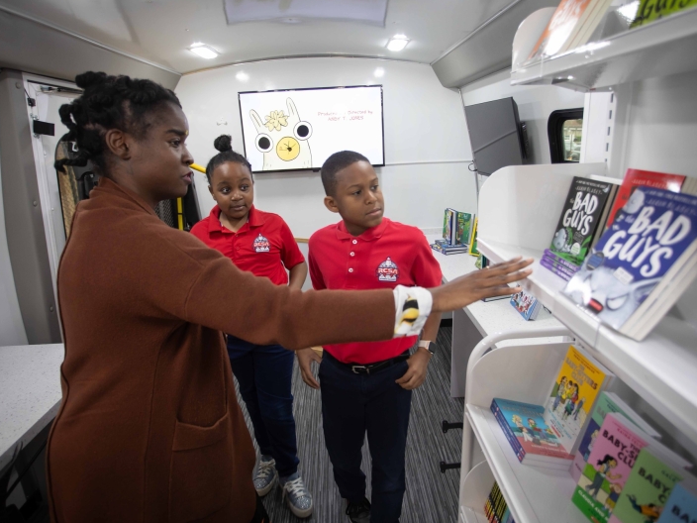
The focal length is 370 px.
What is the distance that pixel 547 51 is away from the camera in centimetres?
75

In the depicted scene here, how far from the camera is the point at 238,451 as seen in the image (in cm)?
106

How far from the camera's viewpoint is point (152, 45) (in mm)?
2533

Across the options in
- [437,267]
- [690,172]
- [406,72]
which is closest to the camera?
[690,172]

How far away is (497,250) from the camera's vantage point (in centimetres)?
92

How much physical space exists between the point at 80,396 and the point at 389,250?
0.99 metres

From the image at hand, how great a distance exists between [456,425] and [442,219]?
2.25 metres

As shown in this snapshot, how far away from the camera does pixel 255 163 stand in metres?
3.71

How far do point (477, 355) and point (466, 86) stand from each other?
3.01 meters

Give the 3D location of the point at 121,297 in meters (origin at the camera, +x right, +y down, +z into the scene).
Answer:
(-0.47, 0.07, 0.77)

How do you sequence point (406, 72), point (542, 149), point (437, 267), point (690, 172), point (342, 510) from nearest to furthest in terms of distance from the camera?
point (690, 172) → point (437, 267) → point (342, 510) → point (542, 149) → point (406, 72)

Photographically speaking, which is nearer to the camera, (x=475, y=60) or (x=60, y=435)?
(x=60, y=435)

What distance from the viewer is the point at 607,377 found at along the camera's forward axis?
0.86 m

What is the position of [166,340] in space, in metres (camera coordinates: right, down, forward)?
(-0.42, 0.18, 0.86)

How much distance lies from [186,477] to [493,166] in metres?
2.75

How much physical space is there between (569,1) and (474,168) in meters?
3.00

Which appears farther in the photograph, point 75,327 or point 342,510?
point 342,510

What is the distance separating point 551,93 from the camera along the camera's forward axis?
2081mm

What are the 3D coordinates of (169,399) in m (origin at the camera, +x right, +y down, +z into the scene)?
(-0.42, 0.32, 0.87)

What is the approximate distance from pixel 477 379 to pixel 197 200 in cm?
343

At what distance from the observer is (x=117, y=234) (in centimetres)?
78

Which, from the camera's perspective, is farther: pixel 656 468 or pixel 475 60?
pixel 475 60

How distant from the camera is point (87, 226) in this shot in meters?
0.80
